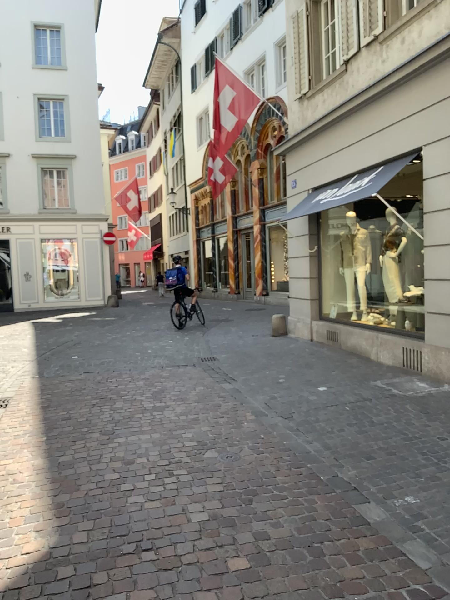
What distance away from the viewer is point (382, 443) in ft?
13.9

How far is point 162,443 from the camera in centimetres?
436

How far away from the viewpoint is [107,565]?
261cm

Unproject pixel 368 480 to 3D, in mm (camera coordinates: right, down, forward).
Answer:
(1009, 1294, 3562)

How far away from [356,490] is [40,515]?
208 cm

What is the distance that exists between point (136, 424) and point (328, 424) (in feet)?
6.09

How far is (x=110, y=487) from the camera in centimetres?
350

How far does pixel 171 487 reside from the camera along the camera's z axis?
347 cm

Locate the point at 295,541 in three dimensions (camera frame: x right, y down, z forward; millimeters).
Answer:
(387, 1358, 2801)

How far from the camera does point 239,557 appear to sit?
8.68ft

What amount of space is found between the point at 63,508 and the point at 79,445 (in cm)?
117

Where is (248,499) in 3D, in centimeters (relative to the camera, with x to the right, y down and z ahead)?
(15, 132, 330)

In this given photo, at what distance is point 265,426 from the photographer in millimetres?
4762

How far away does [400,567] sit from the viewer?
2.57 m

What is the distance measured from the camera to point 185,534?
9.41ft
